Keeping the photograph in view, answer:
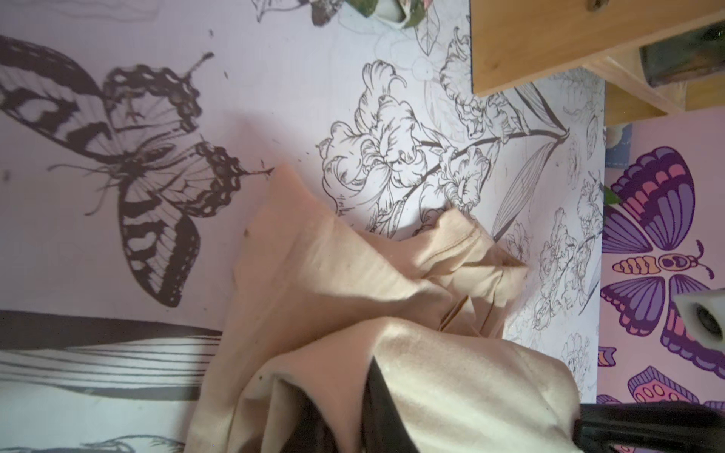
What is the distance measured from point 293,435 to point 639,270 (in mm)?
598

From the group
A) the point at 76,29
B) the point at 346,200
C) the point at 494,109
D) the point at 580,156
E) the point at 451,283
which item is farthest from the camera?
the point at 580,156

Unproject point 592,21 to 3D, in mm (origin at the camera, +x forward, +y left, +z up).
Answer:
(141, -135, 104)

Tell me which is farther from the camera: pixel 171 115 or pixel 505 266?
pixel 505 266

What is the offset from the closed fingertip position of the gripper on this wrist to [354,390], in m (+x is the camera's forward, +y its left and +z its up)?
(-0.024, -0.001, 0.006)

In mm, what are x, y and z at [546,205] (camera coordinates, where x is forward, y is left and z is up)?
(280, -215, 17)

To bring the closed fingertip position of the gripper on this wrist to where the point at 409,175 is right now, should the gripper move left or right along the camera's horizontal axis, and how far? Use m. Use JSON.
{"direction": "right", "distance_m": 0.037}

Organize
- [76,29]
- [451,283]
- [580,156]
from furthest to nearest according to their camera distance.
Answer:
[580,156]
[451,283]
[76,29]

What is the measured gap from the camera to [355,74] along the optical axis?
5.38 inches

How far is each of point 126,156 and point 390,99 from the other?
128mm

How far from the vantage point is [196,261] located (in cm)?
10.2

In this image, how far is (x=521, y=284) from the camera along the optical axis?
24.3cm

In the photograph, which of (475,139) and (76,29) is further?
(475,139)

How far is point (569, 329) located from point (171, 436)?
450mm

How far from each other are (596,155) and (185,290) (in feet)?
1.66

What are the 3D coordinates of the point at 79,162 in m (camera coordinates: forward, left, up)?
(0.082, 0.088, 0.018)

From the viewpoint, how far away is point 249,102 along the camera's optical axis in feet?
0.36

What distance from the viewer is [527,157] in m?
0.25

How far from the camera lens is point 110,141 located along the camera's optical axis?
8.6 cm

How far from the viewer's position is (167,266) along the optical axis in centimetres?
9.7

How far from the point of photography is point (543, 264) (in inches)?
11.24

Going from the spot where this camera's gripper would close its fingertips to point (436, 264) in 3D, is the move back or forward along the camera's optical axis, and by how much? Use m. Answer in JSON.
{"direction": "forward", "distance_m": 0.078}

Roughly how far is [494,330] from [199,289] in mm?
224

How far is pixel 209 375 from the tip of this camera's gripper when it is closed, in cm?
5.8

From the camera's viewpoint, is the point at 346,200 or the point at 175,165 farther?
the point at 346,200

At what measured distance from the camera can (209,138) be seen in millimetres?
102

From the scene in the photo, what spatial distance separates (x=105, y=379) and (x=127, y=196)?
61 millimetres
